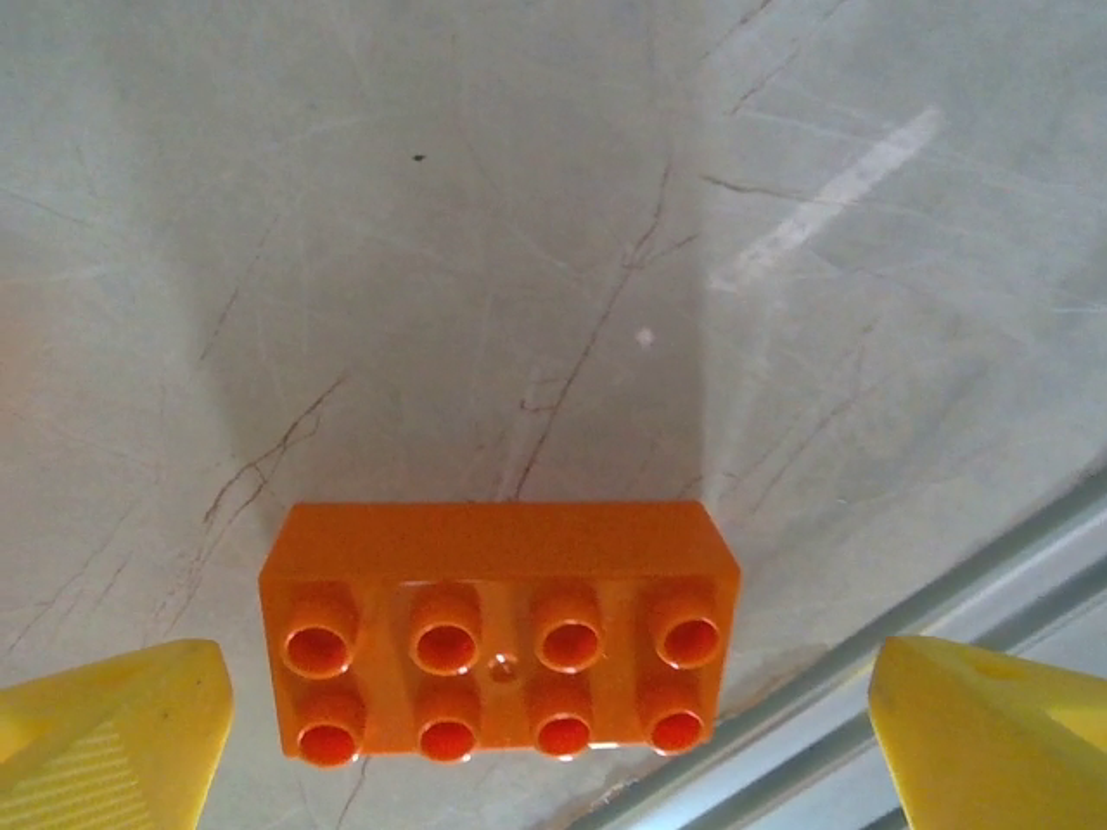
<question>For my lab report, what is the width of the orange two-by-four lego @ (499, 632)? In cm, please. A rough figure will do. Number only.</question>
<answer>4</answer>
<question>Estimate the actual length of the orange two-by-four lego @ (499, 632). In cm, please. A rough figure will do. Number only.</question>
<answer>6</answer>
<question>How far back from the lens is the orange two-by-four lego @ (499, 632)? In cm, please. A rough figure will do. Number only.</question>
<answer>9</answer>
